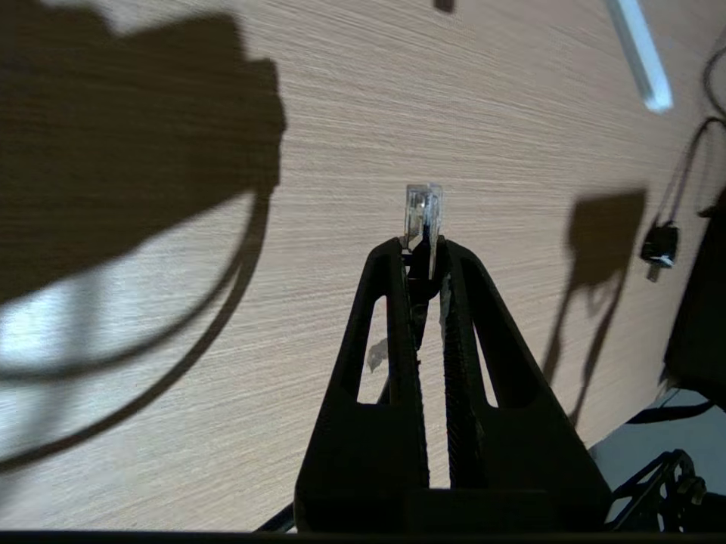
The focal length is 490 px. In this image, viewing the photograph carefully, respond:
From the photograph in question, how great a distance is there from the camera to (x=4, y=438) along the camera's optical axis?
163 millimetres

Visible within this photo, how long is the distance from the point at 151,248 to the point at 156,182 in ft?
0.079

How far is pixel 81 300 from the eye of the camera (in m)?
0.170

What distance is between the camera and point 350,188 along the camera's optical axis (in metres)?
0.237

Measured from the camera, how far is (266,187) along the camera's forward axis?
20.8 centimetres

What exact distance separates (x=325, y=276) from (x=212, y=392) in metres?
0.073

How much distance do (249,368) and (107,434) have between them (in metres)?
0.059

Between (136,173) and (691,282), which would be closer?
(136,173)

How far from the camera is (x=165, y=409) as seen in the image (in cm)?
19.6

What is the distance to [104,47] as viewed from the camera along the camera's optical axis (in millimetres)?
160

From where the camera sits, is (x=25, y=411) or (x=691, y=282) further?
(x=691, y=282)

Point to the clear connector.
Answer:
(423,211)

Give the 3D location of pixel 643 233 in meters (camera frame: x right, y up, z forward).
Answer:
(0.268, 0.037, 0.457)

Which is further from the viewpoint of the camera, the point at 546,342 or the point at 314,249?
the point at 546,342

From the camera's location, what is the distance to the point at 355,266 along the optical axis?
24.8cm

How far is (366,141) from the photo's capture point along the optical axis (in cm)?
23.6

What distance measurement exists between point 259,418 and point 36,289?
10.7cm

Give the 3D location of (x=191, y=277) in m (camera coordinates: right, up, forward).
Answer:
(-0.067, -0.002, 0.195)
